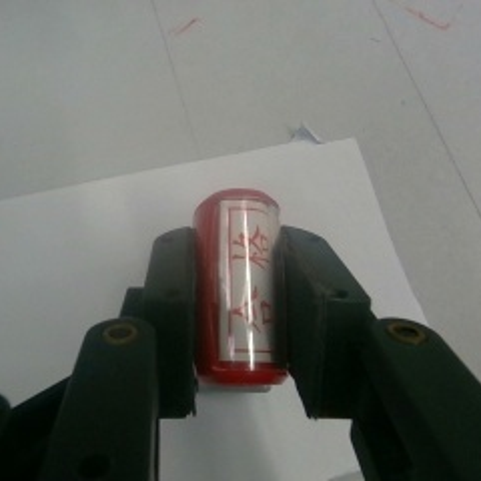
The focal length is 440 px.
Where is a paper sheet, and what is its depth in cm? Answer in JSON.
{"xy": [35, 257], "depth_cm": 13.8}
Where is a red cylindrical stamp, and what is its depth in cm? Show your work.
Pixel: (241, 359)
Opposite edges: (239, 189), (241, 383)
Apparent size = sqrt((241 - 239)**2 + (383 - 189)**2) = 194 px
Real size ~ 4.0 cm
Depth = focal length * real size / apparent size = 440 * 4.0 / 194 = 9.1 cm
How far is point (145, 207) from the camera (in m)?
0.14
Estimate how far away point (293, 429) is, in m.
0.12
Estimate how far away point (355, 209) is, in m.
0.15
